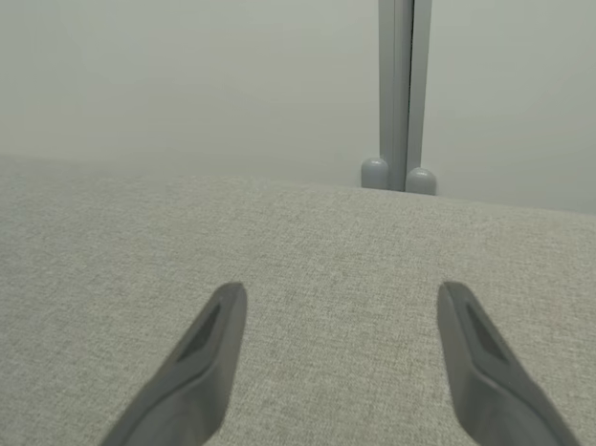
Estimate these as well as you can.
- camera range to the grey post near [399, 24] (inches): 21.6
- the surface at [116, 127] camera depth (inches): 31.2
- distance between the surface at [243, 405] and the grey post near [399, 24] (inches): 19.6
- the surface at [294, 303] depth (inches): 8.5
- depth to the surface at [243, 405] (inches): 6.7
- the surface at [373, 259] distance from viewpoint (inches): 9.6
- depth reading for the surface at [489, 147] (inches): 22.2
